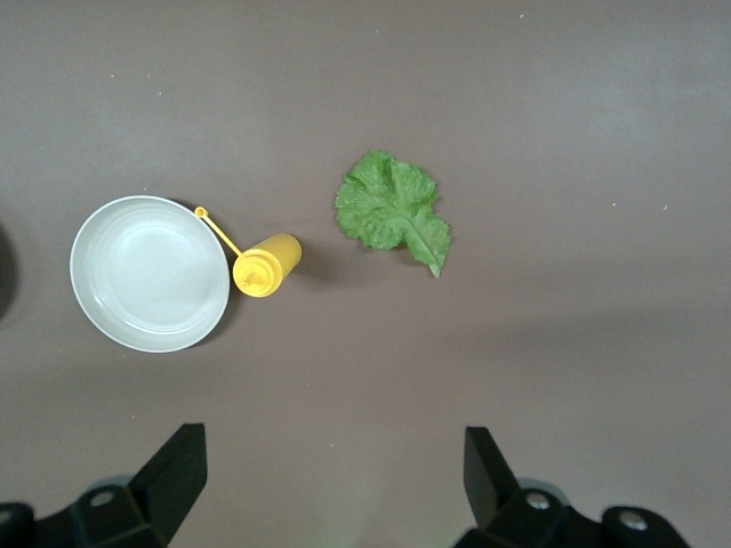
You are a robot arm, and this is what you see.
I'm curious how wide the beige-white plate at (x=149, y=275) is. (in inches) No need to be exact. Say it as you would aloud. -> eight inches
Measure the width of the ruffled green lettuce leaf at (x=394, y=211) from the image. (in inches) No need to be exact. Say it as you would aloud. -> six inches
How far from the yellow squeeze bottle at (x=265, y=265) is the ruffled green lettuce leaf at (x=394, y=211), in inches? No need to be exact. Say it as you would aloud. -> eight inches
